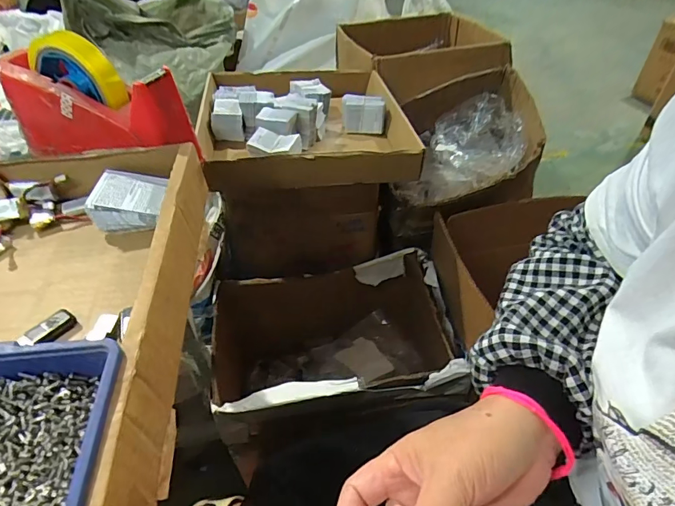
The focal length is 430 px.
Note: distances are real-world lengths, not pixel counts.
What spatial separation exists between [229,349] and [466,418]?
0.807 m

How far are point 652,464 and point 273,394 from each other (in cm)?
56.0

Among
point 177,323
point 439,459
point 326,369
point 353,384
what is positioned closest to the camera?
point 439,459

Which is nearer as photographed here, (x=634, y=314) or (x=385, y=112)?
(x=634, y=314)

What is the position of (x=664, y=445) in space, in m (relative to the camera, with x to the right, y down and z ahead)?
(0.146, 0.086, 0.193)

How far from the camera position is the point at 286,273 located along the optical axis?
94.4 cm

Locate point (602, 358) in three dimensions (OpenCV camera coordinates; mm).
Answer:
(147, 59, 240)

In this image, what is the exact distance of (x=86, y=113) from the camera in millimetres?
421

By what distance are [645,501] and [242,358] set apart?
900 millimetres

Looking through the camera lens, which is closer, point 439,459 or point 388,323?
point 439,459

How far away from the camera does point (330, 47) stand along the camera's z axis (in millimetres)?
1409

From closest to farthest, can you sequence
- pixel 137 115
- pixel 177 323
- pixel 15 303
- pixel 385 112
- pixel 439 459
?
pixel 439 459 < pixel 177 323 < pixel 15 303 < pixel 137 115 < pixel 385 112

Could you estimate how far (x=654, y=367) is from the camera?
0.686ft

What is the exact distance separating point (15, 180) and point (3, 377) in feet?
0.814

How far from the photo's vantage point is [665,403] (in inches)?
7.80

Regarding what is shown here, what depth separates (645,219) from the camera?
0.854 ft

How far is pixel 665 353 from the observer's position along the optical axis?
8.12 inches

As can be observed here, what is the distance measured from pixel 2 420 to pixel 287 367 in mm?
811

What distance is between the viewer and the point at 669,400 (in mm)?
197

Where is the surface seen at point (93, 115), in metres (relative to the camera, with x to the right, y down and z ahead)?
(-0.237, -0.133, 0.420)

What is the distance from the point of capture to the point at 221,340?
3.125 feet

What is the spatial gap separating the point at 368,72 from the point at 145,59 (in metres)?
0.646

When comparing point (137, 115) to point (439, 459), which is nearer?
point (439, 459)
